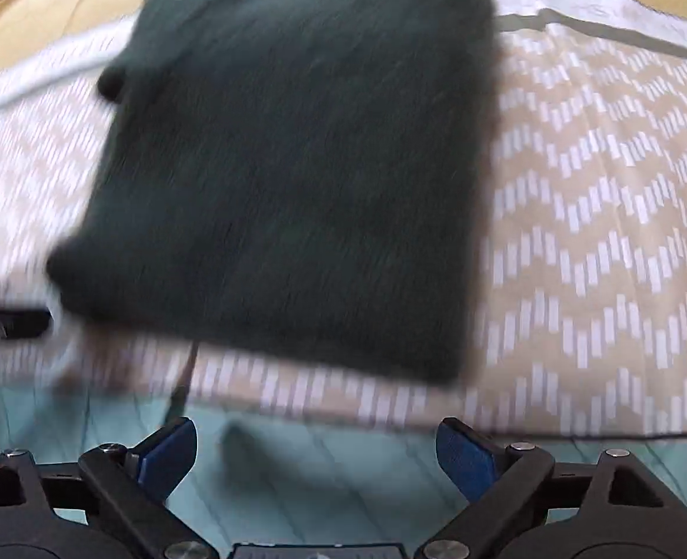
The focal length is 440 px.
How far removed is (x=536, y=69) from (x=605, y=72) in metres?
0.051

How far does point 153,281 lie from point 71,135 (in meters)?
0.225

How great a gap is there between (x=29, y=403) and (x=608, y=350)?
0.930ft

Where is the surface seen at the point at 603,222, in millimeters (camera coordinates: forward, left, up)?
(191, -129, 31)

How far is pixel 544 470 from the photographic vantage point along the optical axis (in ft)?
0.257

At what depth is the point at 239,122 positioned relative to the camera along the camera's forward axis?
171 millimetres

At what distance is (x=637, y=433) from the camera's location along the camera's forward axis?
0.145 meters

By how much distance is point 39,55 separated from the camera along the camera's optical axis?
0.345m

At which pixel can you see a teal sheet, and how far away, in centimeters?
[336,495], 15.3 centimeters

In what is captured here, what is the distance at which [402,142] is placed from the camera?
0.514ft

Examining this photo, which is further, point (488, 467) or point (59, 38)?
point (59, 38)

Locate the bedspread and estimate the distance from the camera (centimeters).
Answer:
(630, 230), 18.3 centimeters

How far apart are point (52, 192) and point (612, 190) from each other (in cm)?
35.0

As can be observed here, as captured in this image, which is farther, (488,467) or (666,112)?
(666,112)

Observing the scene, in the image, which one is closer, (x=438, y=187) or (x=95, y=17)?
(x=438, y=187)

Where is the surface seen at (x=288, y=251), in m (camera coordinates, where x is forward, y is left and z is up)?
(0.150, 0.019, 0.010)

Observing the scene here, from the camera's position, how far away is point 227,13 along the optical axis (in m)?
0.207

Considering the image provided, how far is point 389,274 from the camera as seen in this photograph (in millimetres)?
143

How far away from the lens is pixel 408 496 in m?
0.149
